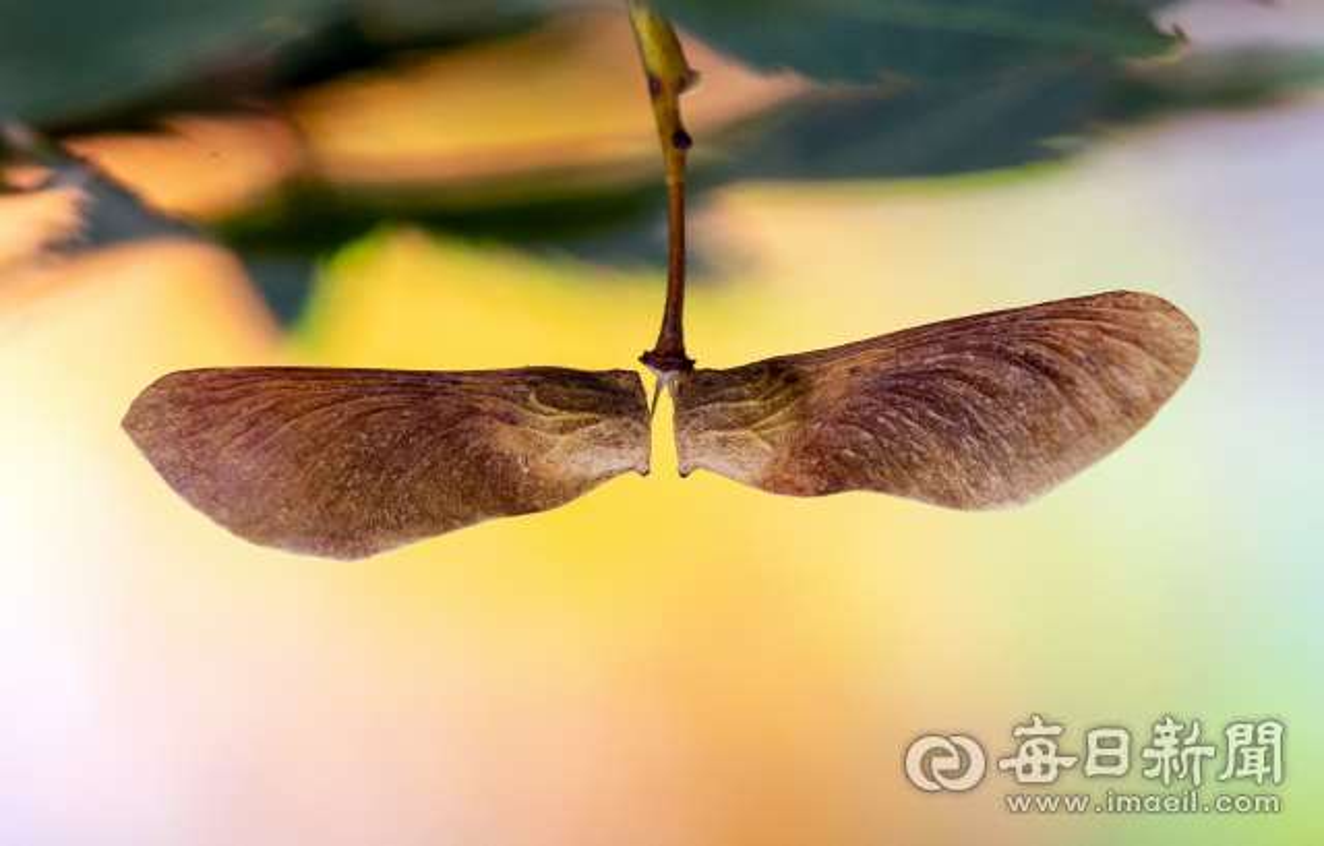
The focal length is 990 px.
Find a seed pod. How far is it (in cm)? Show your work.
Location: (385, 447)
Endpoints: (145, 456), (646, 439)
Apparent span = √((646 − 145)² + (456 − 439)²) = 501 px
True span ≈ 2.3 cm
Distance from the camera = focal length × true span ÷ apparent span = 990 × 2.3 ÷ 501 = 4.5 cm
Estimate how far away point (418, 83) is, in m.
0.060
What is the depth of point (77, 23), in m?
0.049
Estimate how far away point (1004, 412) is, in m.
0.044
